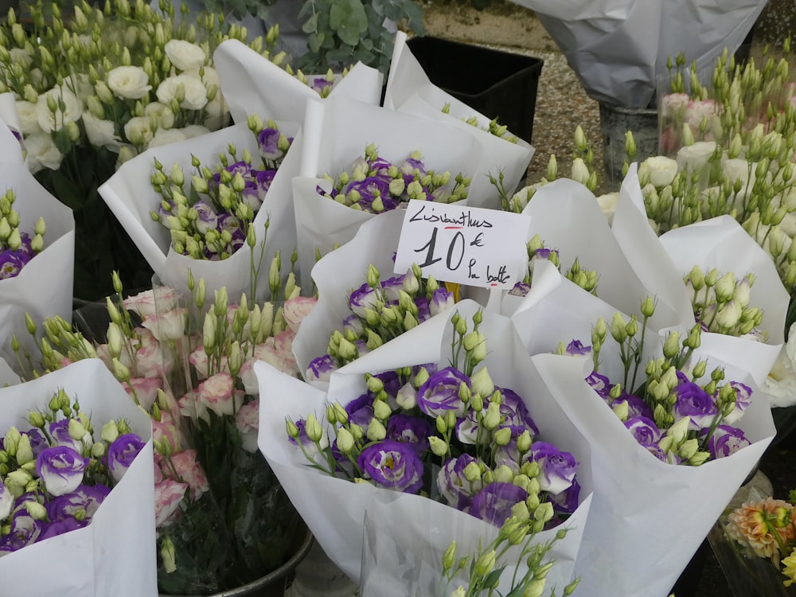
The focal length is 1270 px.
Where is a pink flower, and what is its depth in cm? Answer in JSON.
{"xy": [153, 301], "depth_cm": 134.2}
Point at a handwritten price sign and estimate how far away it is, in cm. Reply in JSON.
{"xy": [463, 243], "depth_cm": 130.0}
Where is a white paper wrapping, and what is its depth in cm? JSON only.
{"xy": [353, 498], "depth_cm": 111.0}
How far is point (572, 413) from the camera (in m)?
1.14
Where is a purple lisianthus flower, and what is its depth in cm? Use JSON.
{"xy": [392, 466], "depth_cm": 111.7}
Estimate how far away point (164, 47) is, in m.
1.82
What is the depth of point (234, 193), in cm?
150.3
